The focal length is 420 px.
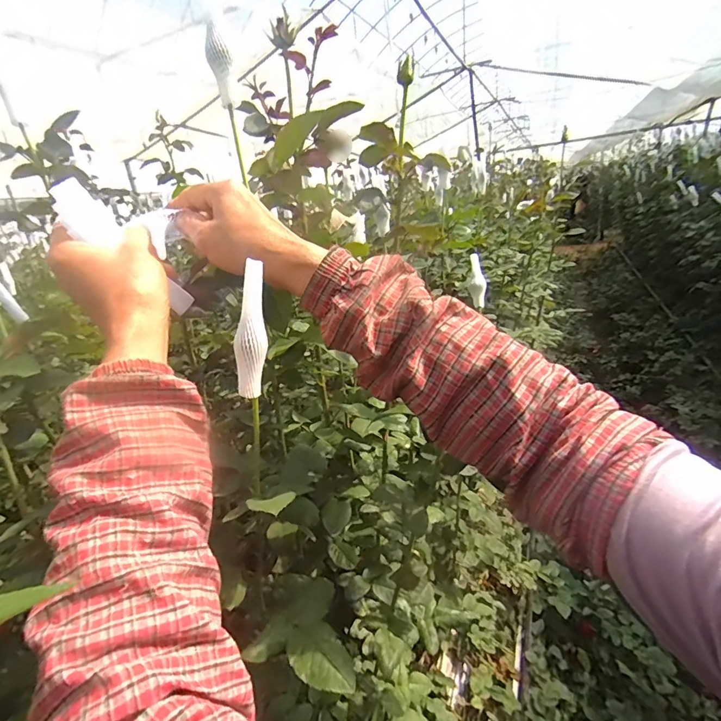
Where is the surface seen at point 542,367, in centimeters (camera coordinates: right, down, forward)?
(13.4, 0.5, 31.0)

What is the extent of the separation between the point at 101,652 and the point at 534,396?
28.6cm

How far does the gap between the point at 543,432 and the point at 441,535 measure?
733mm

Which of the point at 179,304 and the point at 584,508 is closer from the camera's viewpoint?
the point at 584,508

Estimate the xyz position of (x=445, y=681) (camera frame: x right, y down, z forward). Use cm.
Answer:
(20.5, 77.4, 101.3)

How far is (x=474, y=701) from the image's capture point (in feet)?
3.29

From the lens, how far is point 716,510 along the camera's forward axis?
22.0cm

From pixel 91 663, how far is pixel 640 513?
0.29 m

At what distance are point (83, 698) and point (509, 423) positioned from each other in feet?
0.90

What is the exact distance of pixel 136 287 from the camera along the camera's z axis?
0.32m

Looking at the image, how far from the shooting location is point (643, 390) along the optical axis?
244.8 cm

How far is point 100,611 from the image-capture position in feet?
0.69

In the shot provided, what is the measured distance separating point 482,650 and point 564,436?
1108mm

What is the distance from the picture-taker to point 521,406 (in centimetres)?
29.1

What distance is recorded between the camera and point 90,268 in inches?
12.44

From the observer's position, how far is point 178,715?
0.629 feet

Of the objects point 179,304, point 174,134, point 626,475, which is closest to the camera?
point 626,475

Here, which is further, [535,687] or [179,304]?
[535,687]

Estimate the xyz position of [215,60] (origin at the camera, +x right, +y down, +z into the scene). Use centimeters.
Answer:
(-13.6, -28.1, 39.2)

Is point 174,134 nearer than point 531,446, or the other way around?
point 531,446

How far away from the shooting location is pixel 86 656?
196 millimetres

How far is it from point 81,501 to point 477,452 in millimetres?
261

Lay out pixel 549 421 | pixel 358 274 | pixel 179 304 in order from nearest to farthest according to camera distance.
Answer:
pixel 549 421 → pixel 358 274 → pixel 179 304
